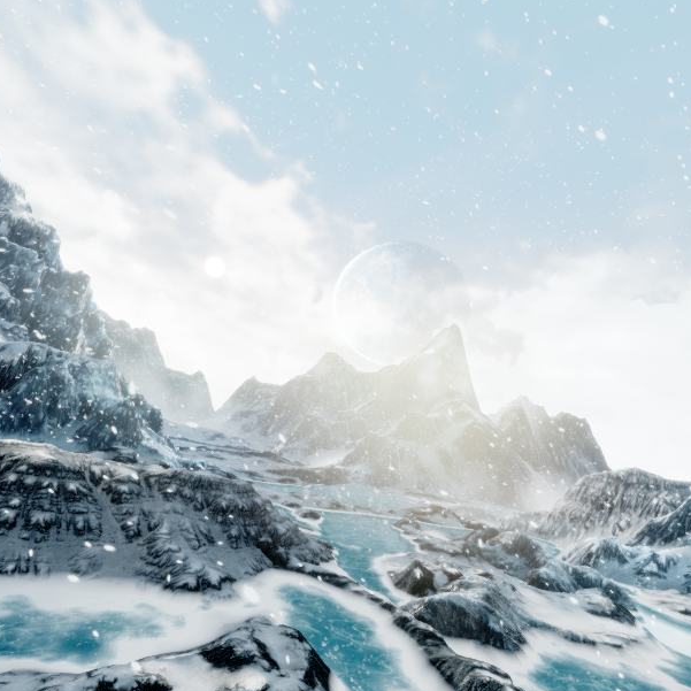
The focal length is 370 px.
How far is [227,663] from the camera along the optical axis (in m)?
3.89

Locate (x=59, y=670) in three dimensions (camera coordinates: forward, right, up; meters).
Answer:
(3.93, -3.00, -3.43)

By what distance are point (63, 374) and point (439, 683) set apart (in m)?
21.3

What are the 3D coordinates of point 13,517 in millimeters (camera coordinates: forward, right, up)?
(6533, -5757, -3015)

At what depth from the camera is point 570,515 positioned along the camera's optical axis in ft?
74.7

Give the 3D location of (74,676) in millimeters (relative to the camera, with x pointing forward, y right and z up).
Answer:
(3437, -2487, -3056)

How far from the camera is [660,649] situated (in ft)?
24.7

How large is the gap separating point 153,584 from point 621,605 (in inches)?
446

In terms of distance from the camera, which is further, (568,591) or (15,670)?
(568,591)

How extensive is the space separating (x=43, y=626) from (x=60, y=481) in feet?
11.1

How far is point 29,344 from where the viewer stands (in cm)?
1885

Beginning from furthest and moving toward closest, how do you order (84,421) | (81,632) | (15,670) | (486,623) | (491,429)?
(491,429) > (84,421) > (486,623) > (81,632) > (15,670)

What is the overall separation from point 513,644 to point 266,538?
17.4ft

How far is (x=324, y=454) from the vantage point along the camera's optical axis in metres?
51.3

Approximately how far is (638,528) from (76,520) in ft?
83.5

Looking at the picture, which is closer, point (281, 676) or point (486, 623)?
point (281, 676)

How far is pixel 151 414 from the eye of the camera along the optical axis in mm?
23730

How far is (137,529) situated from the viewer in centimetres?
737

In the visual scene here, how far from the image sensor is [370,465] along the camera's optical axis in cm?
4219

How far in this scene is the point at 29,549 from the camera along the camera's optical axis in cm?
614

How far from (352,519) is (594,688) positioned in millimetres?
12211

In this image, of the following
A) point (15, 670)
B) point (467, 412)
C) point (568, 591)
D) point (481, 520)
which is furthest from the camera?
point (467, 412)

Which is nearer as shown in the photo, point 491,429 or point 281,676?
point 281,676
